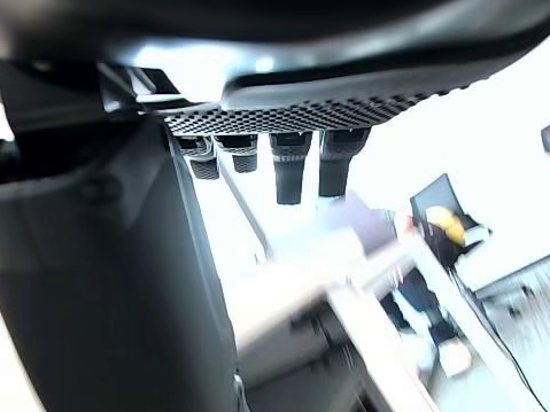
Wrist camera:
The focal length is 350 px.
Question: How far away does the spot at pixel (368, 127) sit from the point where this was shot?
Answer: Close to 10.2 cm.

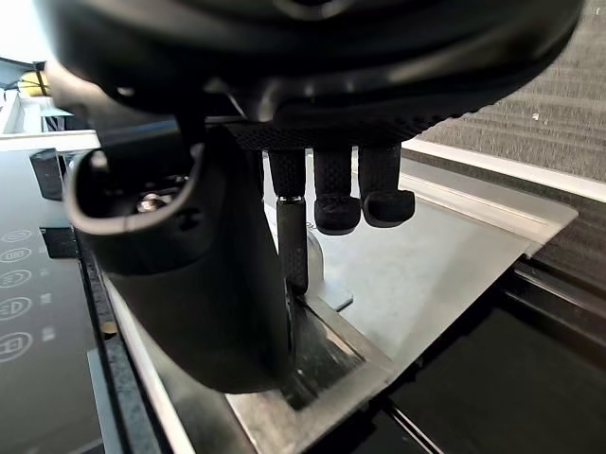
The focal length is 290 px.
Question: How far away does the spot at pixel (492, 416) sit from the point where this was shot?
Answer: Close to 11.4 cm.

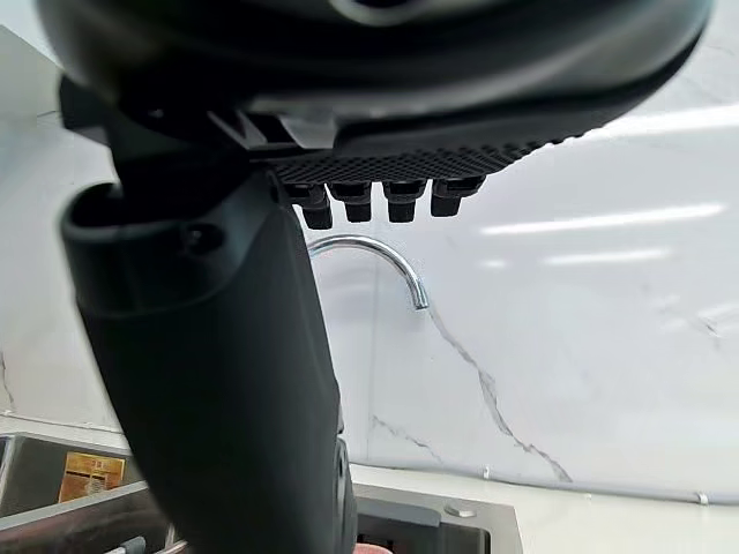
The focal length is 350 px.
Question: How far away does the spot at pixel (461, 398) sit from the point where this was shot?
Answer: Close to 46.7 cm.

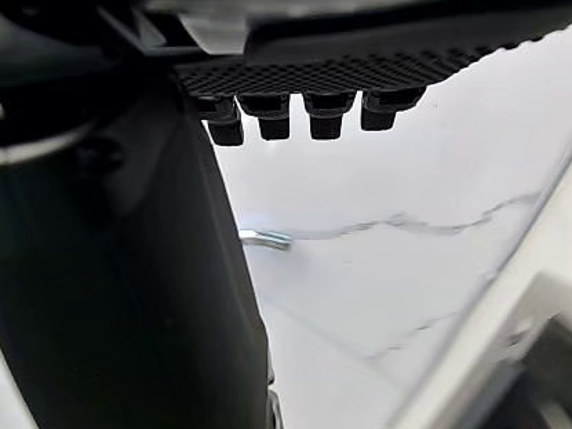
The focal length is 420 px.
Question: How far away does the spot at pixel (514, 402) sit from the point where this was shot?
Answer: Close to 29.6 cm.

